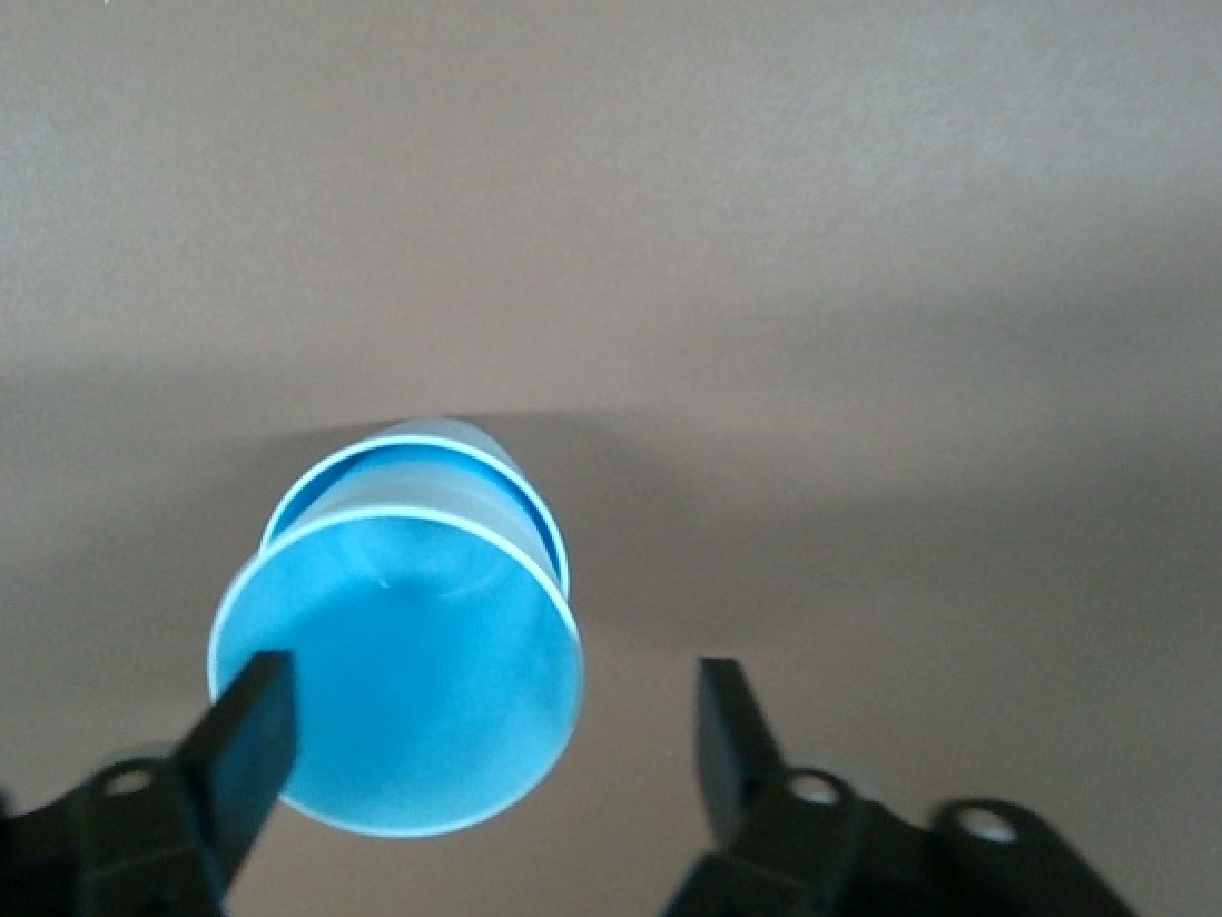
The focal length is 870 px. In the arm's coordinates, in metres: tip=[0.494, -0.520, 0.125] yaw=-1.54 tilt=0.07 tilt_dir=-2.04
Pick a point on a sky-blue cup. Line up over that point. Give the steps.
Sky-blue cup: pixel (406, 573)
Where the gripper would land: (496, 551)
Gap right in the picture: about -0.028 m
Gap up in the picture: about -0.007 m
Picture right, in the arm's axes = (cos(yaw), sin(yaw)) = (cos(-1.54), sin(-1.54)) = (0.031, -1.000)
Picture up, in the arm's axes = (-sin(yaw), cos(yaw)) = (1.000, 0.031)
Move = gap right * picture right + gap up * picture up = -0.028 * (0.031, -1.000) + (-0.007) * (1.000, 0.031) = (-0.008, 0.028) m
New position = tip + move = (0.494, -0.520) + (-0.008, 0.028) = (0.486, -0.492) m
Length of the move = sqrt((-0.008)^2 + 0.028^2) = 0.029 m
Lined up before the move (within 0.02 m)? 0.029 >= 0.02, so no
